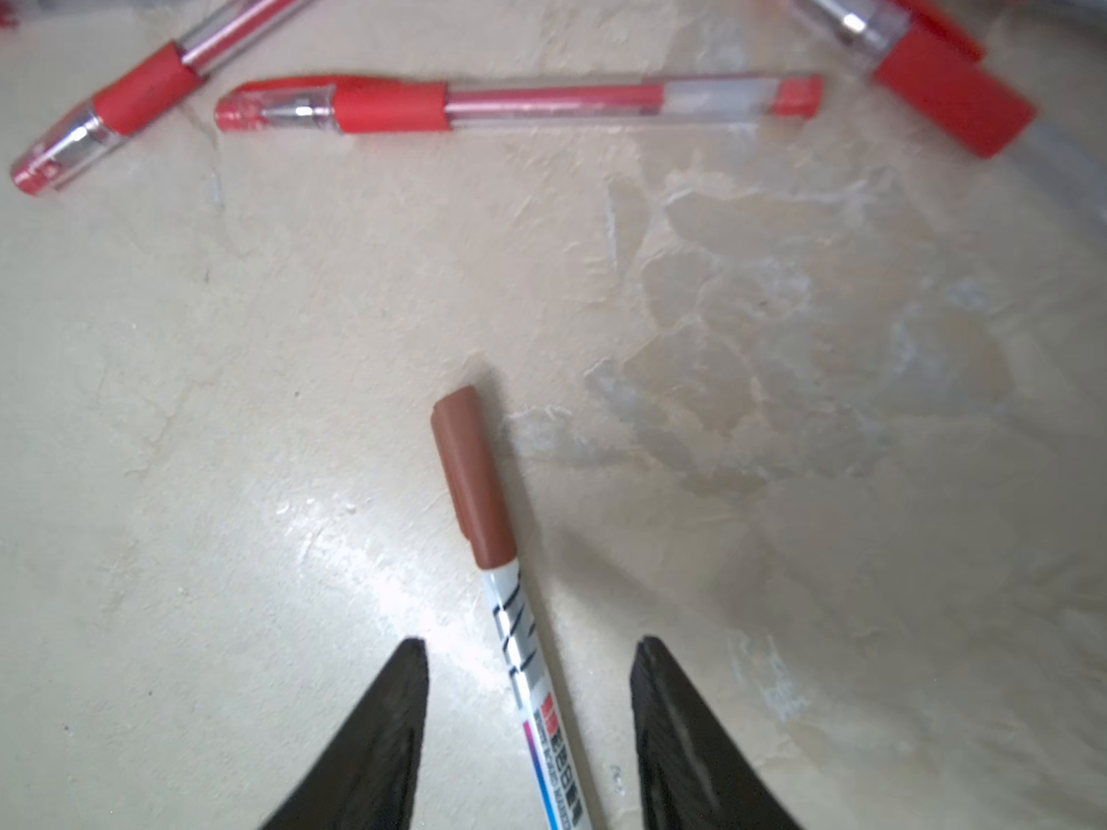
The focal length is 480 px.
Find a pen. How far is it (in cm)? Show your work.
Pixel: (343, 104)
Opposite edges: (217, 105), (821, 100)
Size in the image = √((821 − 217)² + (105 − 100)²) = 604 px
True size ≈ 15.0 cm
Depth = focal length × true size / size in the image = 480 × 15.0 / 604 = 11.9 cm
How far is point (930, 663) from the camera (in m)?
0.109
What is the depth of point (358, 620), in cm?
13.7
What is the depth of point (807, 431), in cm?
11.2
